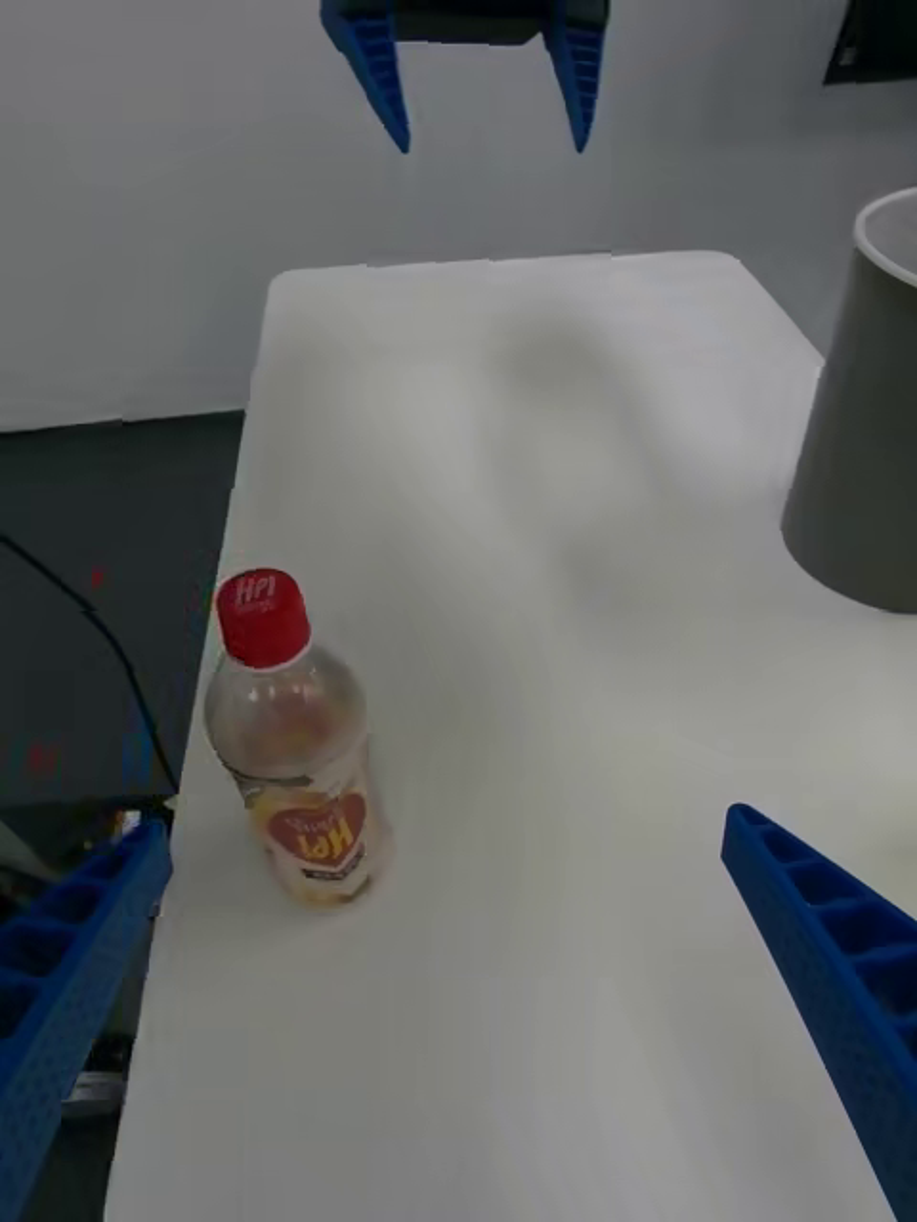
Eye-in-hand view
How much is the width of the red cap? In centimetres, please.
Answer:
Approximately 2.9 cm
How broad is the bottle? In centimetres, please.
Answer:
Approximately 5.9 cm
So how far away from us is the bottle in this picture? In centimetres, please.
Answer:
Approximately 29.0 cm
